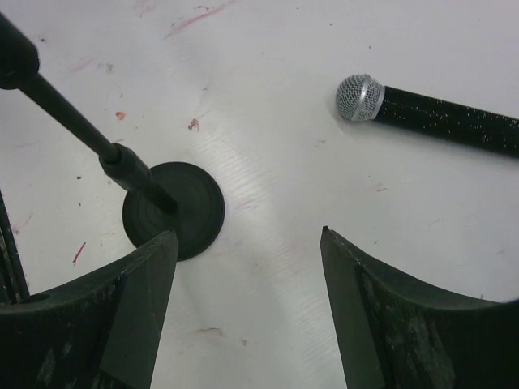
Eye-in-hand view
Give me the depth of the black microphone seen at (362, 100). 0.337 meters from the camera.
You're trying to reach the black microphone seen at (362, 100). Move left or right? I'm going with right.
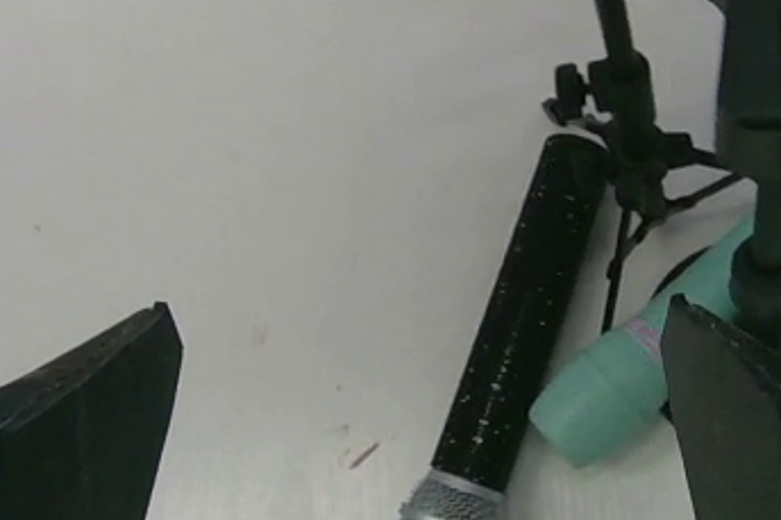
Give me the depth of the black microphone seen at (452, 518). 0.406 meters from the camera.
You're trying to reach the mint-green microphone seen at (609, 393). Move left or right? I'm going with right.
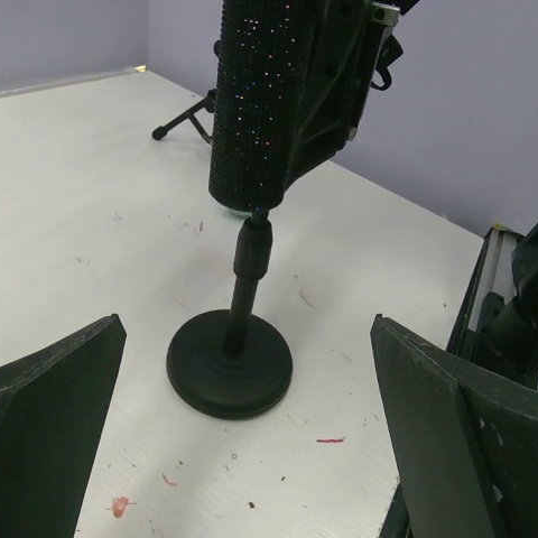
Give me the depth of the microphone seen at (266, 42). 0.176 meters from the camera.
